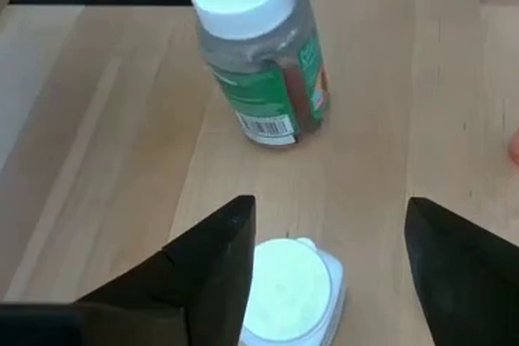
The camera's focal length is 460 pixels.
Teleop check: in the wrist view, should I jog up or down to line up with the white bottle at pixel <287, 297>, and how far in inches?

2.4 down

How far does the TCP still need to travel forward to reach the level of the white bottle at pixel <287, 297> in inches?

2.0

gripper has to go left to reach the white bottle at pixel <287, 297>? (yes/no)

yes

